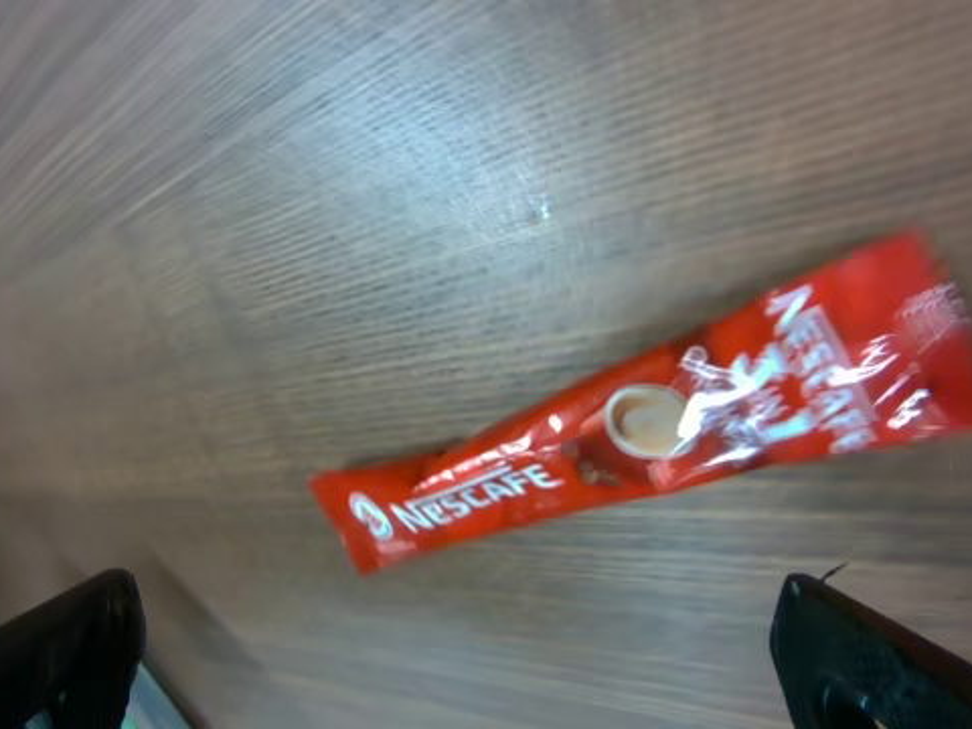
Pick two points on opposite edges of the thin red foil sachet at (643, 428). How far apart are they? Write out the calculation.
Actual size ≈ 16.0 cm
Edge pixels: (339, 530), (967, 321)
Size in the image = √((967 − 339)² + (530 − 321)²) = 662 px
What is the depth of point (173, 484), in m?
0.259
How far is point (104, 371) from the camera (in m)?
0.256
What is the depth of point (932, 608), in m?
0.123
